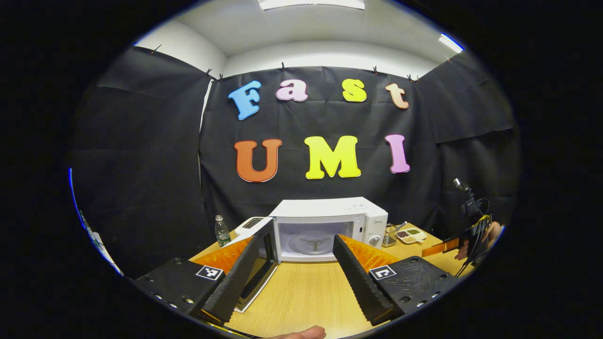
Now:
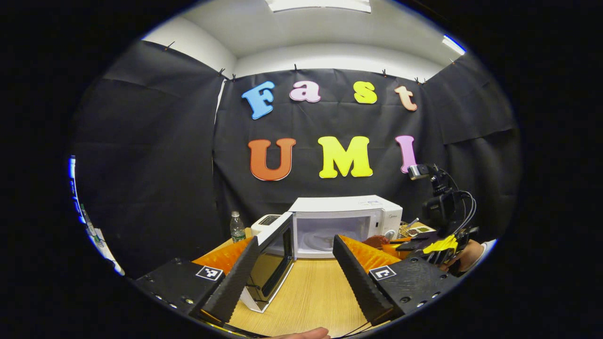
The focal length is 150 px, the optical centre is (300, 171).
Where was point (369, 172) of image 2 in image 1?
[357, 173]
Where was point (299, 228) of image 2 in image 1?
[283, 231]
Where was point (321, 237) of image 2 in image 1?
[306, 240]
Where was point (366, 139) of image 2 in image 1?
[355, 139]
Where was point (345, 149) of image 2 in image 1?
[332, 149]
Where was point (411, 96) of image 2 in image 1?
[403, 93]
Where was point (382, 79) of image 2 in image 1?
[372, 77]
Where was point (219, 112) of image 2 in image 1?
[206, 113]
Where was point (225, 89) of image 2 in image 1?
[212, 89]
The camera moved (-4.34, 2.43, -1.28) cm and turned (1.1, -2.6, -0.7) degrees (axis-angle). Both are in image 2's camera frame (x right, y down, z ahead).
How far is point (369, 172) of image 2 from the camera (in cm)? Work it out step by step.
Same point in image 1: (357, 173)
Lens distortion: small
With the camera's turn undone = (357, 173) rotated by (-1.1, 2.6, 0.7) degrees = (365, 177)
Shift in y = 177 - 172 = 5 px, too small to triangulate
Estimated depth ≈ 85.6 cm
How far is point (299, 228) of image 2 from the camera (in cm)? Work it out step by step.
Same point in image 1: (283, 231)
Lens distortion: too large to triangulate
Estimated depth ≈ 47.5 cm
